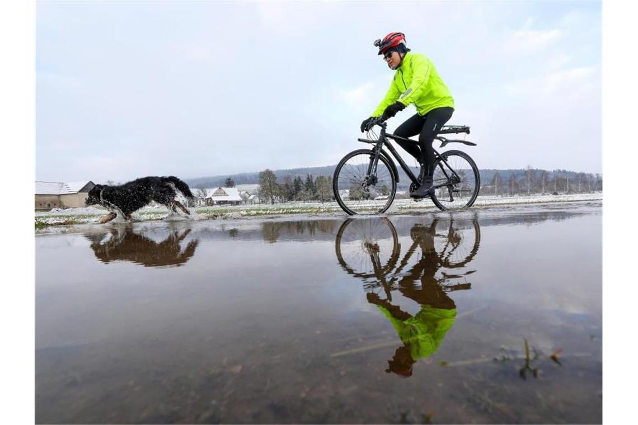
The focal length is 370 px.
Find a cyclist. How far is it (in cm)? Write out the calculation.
Location: (423, 99)
Edge pixels: (399, 32), (431, 193)
Apparent size = √((431 − 399)² + (193 − 32)²) = 164 px
Physical size ≈ 169.5 cm
Distance from the camera = focal length × physical size / apparent size = 370 × 169.5 / 164 = 382.4 cm
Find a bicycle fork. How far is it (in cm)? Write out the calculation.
Location: (372, 169)
Edge pixels: (368, 185), (378, 146)
Apparent size = √((378 − 368)² + (185 − 146)²) = 40 px
Physical size ≈ 45.2 cm
Distance from the camera = focal length × physical size / apparent size = 370 × 45.2 / 40 = 418.1 cm
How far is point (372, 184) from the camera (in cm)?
414.7
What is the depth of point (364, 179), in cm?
410.4
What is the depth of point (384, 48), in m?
3.729
